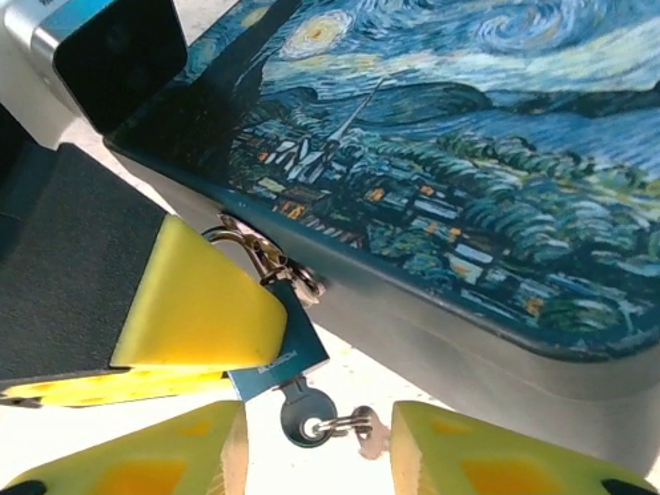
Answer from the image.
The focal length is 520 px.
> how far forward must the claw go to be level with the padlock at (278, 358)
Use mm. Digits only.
34
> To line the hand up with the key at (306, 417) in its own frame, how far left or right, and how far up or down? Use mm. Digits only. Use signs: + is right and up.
[-3, -28]
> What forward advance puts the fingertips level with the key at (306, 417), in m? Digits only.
0.029
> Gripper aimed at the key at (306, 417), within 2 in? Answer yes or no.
Yes
